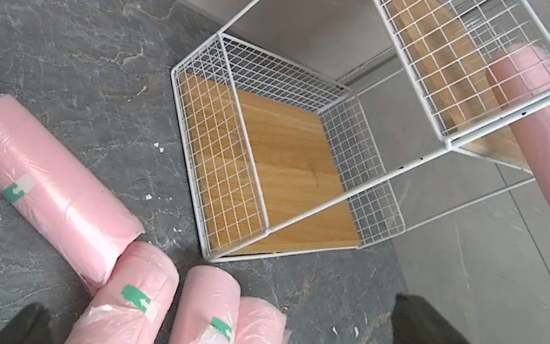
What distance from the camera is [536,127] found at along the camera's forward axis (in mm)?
304

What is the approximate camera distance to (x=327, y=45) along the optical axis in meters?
0.759

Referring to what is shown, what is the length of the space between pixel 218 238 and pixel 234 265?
0.051 m

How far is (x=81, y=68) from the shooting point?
37.6 centimetres

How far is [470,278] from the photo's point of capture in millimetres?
750

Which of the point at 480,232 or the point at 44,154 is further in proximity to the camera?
the point at 480,232

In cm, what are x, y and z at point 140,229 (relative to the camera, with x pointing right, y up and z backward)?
(-10.0, -3.7, -32.2)

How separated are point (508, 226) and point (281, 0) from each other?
46.5 centimetres

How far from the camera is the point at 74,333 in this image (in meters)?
0.277

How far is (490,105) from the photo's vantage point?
0.293 meters

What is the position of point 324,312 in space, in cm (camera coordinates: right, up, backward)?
(5.2, -14.3, -54.2)

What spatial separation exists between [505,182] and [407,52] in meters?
0.501

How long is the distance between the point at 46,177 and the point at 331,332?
373mm

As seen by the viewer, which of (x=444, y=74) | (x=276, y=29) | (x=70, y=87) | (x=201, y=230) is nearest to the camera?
(x=444, y=74)

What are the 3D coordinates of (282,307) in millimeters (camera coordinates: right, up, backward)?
(4, -125, -486)

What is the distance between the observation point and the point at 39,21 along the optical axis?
0.354 metres

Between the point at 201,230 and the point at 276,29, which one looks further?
the point at 276,29

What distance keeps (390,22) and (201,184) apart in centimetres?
22.8

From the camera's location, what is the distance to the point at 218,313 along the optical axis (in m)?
0.354

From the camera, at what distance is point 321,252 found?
1.905ft

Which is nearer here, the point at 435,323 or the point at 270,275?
the point at 435,323

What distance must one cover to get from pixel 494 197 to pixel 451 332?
71.1 cm

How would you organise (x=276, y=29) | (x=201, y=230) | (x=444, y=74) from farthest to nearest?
(x=276, y=29) → (x=201, y=230) → (x=444, y=74)
